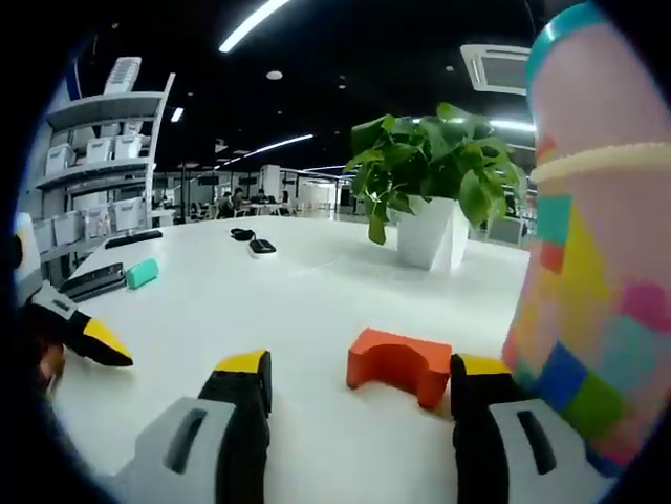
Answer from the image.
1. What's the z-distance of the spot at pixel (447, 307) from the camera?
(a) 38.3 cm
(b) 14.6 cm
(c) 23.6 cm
c
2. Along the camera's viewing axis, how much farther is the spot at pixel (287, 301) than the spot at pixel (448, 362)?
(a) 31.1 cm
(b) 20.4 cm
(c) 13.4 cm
c
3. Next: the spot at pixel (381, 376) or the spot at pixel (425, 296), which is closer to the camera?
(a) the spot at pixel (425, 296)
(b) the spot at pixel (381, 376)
b
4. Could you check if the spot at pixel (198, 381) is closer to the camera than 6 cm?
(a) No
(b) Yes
a
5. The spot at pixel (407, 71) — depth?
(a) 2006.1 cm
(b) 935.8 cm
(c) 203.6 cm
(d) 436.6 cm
c
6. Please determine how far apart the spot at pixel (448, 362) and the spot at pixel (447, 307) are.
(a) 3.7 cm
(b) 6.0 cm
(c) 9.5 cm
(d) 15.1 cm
d
